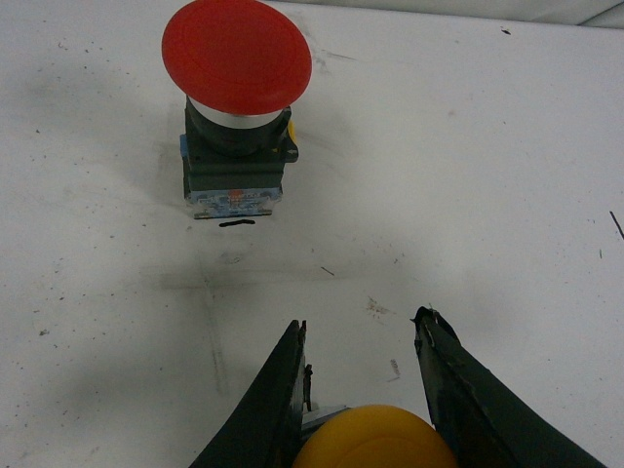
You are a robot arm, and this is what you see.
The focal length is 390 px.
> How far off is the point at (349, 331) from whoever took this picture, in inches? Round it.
~6 in.
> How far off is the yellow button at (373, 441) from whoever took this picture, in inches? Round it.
~3 in.
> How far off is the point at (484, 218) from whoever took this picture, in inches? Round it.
~8 in.
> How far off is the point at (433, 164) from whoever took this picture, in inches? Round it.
~8 in.
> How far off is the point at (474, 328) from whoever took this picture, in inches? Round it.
~7 in.
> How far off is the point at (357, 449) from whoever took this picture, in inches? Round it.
~3 in.
